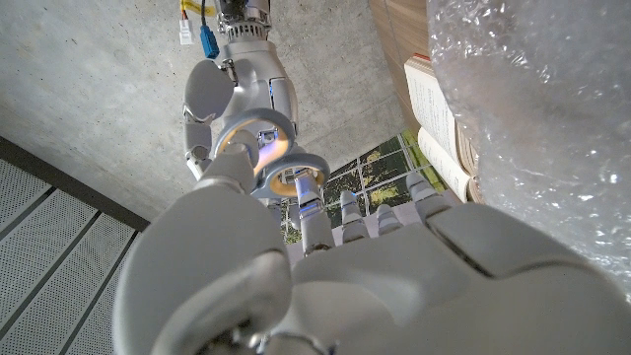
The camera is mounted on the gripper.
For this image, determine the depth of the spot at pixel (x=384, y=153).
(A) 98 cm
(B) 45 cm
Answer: A
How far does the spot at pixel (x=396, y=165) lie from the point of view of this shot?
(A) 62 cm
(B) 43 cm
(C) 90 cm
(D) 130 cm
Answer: C
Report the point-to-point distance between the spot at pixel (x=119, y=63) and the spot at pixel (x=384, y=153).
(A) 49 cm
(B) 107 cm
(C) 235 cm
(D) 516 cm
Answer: B
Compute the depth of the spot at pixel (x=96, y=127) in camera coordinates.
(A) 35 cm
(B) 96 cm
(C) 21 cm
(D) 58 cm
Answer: B
